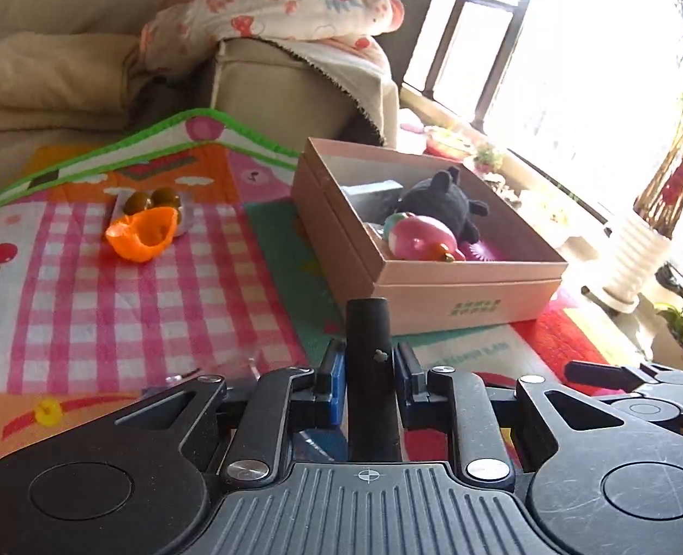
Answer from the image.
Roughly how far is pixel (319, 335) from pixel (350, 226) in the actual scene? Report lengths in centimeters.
8.0 centimeters
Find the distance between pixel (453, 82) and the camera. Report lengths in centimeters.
293.1 centimeters
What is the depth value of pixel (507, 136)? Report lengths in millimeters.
2544 millimeters
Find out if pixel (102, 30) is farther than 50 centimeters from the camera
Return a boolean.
true
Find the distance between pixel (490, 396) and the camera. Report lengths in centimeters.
8.9 centimeters
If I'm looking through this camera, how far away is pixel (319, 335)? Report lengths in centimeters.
28.1 centimeters
